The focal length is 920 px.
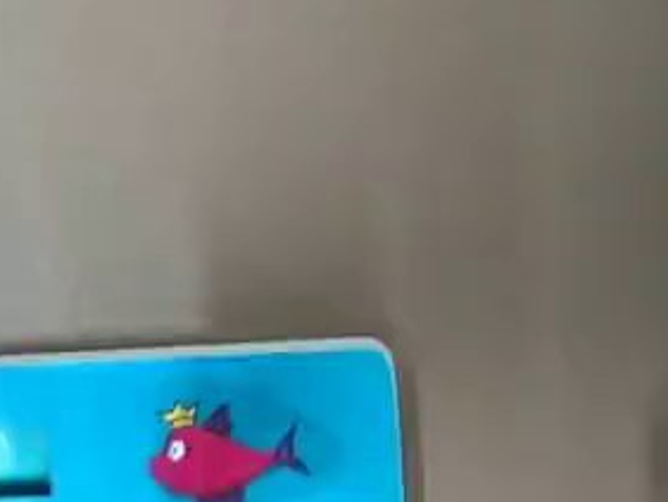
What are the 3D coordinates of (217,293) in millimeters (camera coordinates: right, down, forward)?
(-22, 8, 174)

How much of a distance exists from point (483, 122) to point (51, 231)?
82mm

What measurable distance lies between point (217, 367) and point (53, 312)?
1.33 inches

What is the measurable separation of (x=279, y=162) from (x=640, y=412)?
8.3 cm

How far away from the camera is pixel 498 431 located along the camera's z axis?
0.578ft

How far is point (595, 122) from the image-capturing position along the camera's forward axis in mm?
163

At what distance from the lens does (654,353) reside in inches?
6.74

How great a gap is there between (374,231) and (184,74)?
1.74 inches

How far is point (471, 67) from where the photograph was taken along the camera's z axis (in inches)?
6.41

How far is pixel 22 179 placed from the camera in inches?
6.75

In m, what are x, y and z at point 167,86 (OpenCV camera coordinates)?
(-0.030, -0.029, 0.166)

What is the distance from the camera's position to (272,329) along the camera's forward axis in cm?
17.5

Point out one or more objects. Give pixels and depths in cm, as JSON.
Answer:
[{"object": "board", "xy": [39, 415], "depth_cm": 17.8}]

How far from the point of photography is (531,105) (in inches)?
6.44

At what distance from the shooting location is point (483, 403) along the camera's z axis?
17.5cm
